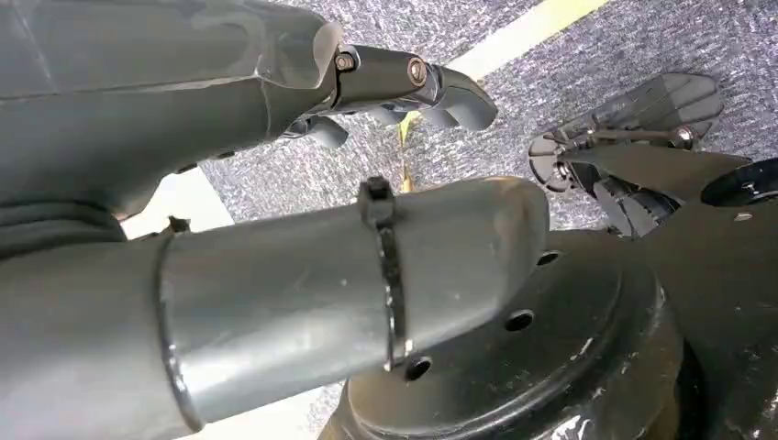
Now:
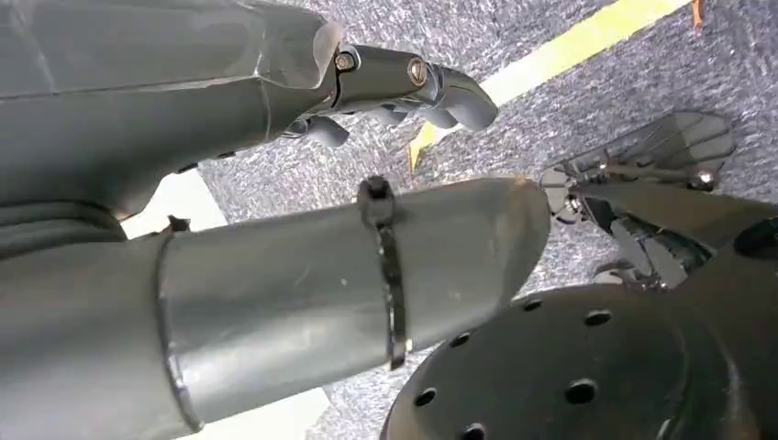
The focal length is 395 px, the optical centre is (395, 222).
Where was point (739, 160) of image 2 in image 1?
[726, 121]
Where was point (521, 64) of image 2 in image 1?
[508, 30]
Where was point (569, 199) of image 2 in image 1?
[557, 166]
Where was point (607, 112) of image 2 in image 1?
[595, 76]
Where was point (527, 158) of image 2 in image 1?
[517, 126]
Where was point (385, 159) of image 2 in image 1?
[376, 134]
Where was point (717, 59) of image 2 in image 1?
[706, 17]
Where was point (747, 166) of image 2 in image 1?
[735, 127]
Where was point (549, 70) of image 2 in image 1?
[537, 35]
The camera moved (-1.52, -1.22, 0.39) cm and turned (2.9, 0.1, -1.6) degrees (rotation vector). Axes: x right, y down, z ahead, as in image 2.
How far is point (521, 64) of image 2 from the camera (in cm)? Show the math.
Match in image 1: (508, 30)
Lens distortion: small
With the camera's turn undone = (508, 30) rotated by (-2.9, -0.1, 1.6) degrees = (510, 57)
Parallax in x = 510 - 521 = -11 px
Pixels from centre = 510 - 395 = 115 px
Depth = (focal length * move right - pixels from centre * move ahead) / parallax = (395 * (-1.52) - 115 * 0.39) / (-11) = (-600.4 - 44.85) / (-11) = -645.25 / (-11) = 58.7 cm
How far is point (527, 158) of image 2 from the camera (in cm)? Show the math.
Match in image 1: (517, 126)
Lens distortion: small
With the camera's turn undone = (517, 126) rotated by (-2.9, -0.1, 1.6) degrees = (517, 150)
Parallax in x = 517 - 527 = -10 px
Pixels from centre = 517 - 395 = 122 px
Depth = (focal length * move right - pixels from centre * move ahead) / parallax = (395 * (-1.52) - 122 * 0.39) / (-10) = (-600.4 - 47.58) / (-10) = -647.98 / (-10) = 64.8 cm
